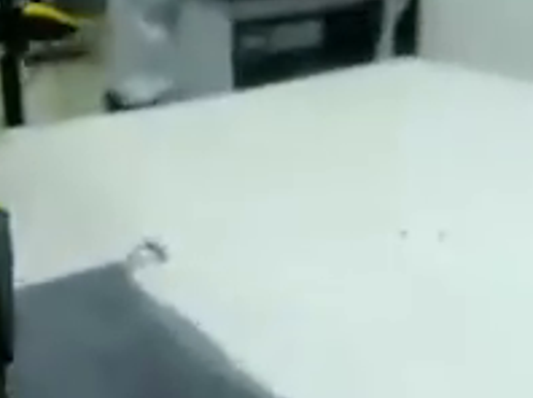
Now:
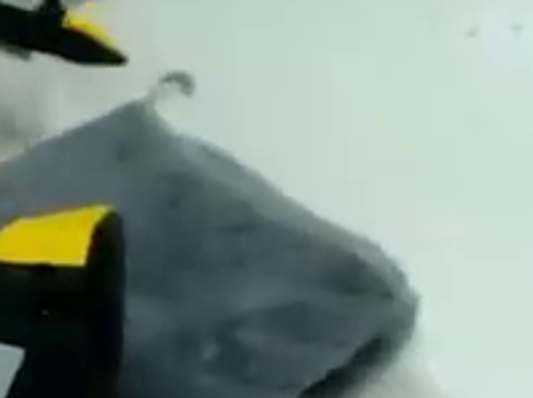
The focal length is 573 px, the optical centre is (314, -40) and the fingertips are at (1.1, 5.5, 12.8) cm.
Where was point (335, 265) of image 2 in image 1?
out of view
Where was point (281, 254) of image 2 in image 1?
out of view
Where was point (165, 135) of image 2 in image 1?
[138, 296]
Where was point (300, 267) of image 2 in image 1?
out of view
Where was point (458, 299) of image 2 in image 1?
out of view
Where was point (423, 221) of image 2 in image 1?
[345, 397]
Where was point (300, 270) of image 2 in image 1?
out of view
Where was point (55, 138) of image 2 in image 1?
[43, 282]
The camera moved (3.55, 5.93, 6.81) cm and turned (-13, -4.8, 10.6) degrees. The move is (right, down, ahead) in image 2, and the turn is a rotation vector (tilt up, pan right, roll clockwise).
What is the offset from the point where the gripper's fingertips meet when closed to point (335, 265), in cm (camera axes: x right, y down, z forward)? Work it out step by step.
Same point in image 1: out of view, so can't triangulate
Estimated depth ≈ 16.3 cm
Right of the camera ≈ 0.6 cm
Down from the camera ≈ 9.7 cm
From the fingertips = (right, down, depth) − fingertips = (0.6, 9.7, 16.3) − (1.1, 5.5, 12.8) = (-0.5, 4.2, 3.5) cm
Is that point where the fingertips would close? no
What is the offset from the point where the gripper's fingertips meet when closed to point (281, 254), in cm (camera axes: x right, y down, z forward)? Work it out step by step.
Same point in image 1: out of view, so can't triangulate
Estimated depth ≈ 16.7 cm
Right of the camera ≈ -1.1 cm
Down from the camera ≈ 9.5 cm
From the fingertips = (right, down, depth) − fingertips = (-1.1, 9.5, 16.7) − (1.1, 5.5, 12.8) = (-2.2, 4.0, 3.9) cm
Is that point where the fingertips would close? no
